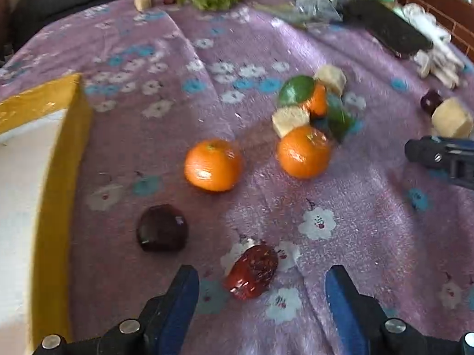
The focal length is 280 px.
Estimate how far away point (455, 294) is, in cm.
14.2
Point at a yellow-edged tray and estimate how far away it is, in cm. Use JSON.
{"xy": [54, 183], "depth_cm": 13.6}
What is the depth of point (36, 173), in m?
0.18
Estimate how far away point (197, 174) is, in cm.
16.3
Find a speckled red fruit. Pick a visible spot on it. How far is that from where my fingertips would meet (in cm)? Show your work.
Where the fingertips would meet: at (262, 271), depth: about 13.1 cm
Speckled red fruit: at (253, 272), depth: about 13.7 cm
Ahead = object depth - fingertip depth = 13.7 - 13.1 = 0.6 cm
Right of the fingertips: about -0.4 cm
Down from the fingertips: about 0.2 cm
Total distance = sqrt(ahead^2 + right^2 + down^2) = sqrt(0.6^2 + (-0.4)^2 + 0.2^2) = 0.7 cm
